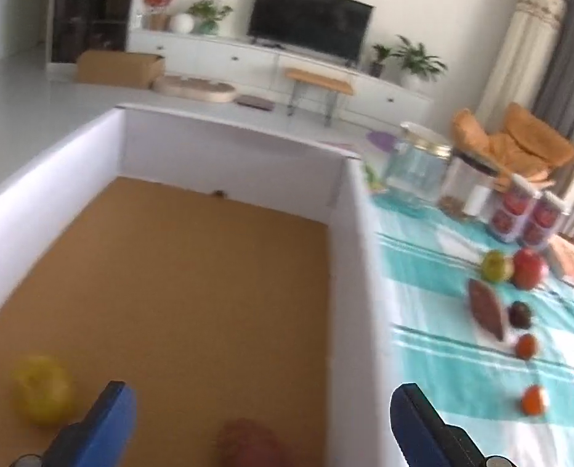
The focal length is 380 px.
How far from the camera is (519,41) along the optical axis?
2.211m

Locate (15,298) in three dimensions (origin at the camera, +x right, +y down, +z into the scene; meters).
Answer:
(-0.232, 0.049, 0.261)

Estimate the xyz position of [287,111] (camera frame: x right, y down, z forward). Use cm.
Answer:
(1.5, -87.1, 263.0)

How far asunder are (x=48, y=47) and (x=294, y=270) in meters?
3.407

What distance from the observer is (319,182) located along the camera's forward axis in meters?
0.454

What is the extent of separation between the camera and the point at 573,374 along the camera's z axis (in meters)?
0.382

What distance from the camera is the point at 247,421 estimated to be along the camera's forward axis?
21.8cm

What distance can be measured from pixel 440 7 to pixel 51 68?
3.180 metres

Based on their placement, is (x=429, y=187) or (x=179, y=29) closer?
(x=429, y=187)

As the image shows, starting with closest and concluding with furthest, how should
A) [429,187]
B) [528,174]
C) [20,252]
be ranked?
[20,252] < [429,187] < [528,174]

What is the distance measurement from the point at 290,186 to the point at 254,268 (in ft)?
0.422

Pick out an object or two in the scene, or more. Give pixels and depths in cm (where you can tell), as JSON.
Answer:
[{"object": "white-walled box", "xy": [352, 308]}, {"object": "yellow fruit", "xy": [42, 399], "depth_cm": 18.6}]

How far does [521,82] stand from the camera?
2.282 metres

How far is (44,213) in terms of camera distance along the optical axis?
30.8 cm

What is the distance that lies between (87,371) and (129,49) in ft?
9.935

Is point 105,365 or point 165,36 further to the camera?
point 165,36

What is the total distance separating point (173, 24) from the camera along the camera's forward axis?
2.520m

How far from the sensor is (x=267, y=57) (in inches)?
102.36
